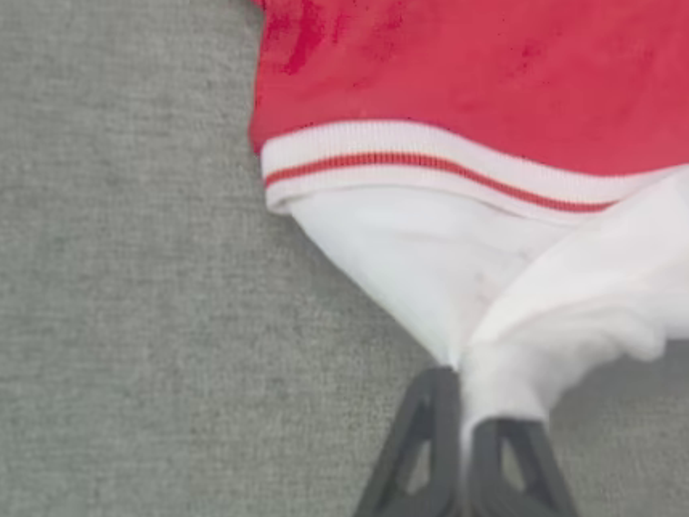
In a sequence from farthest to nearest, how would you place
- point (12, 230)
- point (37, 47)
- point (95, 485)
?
point (37, 47) > point (12, 230) > point (95, 485)

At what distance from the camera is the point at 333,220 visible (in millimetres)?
166

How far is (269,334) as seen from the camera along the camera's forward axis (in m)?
0.171

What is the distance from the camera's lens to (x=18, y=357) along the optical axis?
0.548 ft

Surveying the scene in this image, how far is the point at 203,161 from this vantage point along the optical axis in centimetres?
19.0

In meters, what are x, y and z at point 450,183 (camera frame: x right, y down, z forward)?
(0.023, -0.016, 0.169)

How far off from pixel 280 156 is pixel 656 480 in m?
0.107

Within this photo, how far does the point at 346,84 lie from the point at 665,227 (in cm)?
8.5

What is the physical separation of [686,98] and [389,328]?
0.349 ft

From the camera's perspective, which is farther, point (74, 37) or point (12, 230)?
point (74, 37)

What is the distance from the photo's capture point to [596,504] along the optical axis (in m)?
0.156

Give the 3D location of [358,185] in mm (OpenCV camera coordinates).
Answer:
(4, -15, 168)

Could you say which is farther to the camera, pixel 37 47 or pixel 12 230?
pixel 37 47

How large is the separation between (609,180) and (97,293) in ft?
0.372

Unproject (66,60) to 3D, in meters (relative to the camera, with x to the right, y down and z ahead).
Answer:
(-0.063, -0.046, 0.203)

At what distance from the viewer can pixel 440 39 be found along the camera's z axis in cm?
20.9

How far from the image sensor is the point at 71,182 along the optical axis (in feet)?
0.610

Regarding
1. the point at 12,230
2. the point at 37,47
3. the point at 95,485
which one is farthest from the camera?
the point at 37,47

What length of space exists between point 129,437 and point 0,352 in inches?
1.21

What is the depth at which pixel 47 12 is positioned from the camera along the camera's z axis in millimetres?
211

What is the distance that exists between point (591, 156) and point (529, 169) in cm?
2.6

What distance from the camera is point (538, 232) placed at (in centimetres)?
16.3

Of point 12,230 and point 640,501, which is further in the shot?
point 12,230
